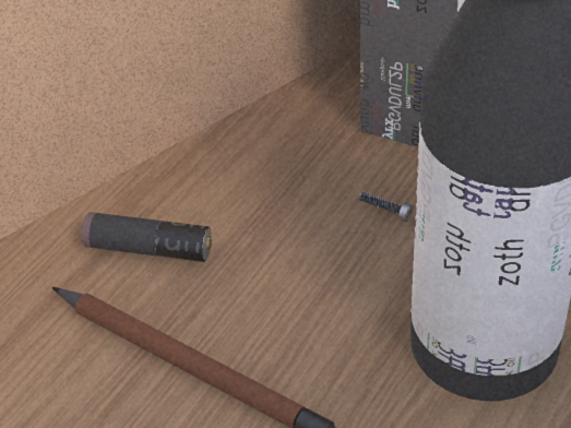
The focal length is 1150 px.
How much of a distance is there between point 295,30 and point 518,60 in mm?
222

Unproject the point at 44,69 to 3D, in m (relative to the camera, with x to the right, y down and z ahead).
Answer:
(-0.092, -0.055, 0.439)

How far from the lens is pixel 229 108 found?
520 millimetres

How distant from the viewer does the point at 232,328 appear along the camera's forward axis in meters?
0.434

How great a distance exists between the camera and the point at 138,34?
1.510 ft

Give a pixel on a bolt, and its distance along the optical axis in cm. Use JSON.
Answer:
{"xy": [389, 205], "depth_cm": 46.8}

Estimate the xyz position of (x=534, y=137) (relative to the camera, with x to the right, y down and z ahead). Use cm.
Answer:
(6.9, -2.1, 31.7)

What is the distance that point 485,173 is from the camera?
0.329m

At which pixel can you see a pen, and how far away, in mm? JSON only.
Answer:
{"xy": [202, 366], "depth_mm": 411}

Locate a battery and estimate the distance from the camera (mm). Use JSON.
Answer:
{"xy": [146, 236], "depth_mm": 453}

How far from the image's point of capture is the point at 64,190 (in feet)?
1.580

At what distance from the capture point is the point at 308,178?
490 mm

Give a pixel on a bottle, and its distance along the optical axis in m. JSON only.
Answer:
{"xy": [507, 156], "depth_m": 0.323}

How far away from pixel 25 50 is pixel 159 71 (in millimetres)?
67

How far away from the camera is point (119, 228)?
1.492 feet

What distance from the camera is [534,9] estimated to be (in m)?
0.304
